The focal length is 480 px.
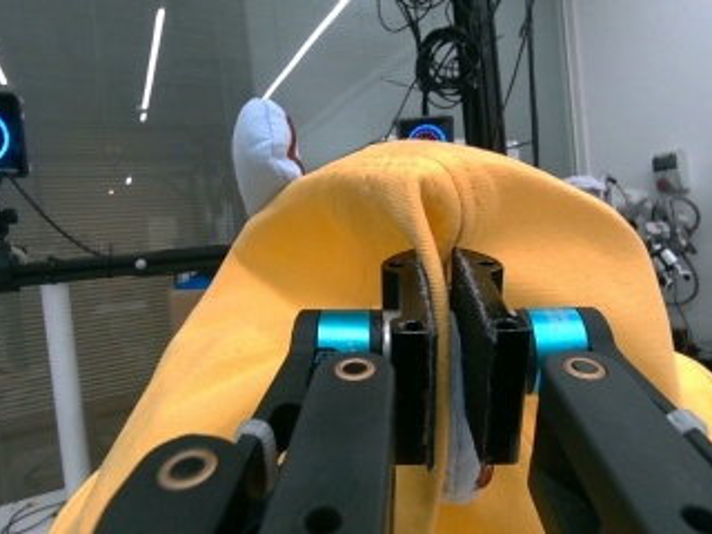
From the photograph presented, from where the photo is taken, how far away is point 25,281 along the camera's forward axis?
83.0 cm

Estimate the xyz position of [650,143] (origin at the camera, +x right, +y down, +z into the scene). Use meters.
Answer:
(2.001, -0.839, 3.132)

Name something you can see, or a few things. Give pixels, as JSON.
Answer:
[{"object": "yellow hat", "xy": [363, 256]}]

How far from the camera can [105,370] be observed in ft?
7.14

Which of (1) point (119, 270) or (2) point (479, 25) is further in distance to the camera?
(2) point (479, 25)

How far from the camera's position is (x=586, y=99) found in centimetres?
353.6

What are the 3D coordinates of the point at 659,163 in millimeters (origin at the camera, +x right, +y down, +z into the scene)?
(2014, -687, 3056)

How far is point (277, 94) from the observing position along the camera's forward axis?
8.278 ft

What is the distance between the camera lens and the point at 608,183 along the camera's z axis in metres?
2.75

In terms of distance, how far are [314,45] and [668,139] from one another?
7.687ft

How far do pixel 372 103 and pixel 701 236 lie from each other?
2.21 m

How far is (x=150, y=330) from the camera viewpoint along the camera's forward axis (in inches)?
89.15

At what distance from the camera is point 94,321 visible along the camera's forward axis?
218.0 centimetres

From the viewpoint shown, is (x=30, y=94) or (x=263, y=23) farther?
(x=263, y=23)

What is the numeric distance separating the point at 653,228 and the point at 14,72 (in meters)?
3.24

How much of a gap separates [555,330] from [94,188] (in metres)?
2.39

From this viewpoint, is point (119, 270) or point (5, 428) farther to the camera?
point (5, 428)

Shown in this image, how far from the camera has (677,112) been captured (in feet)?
9.75
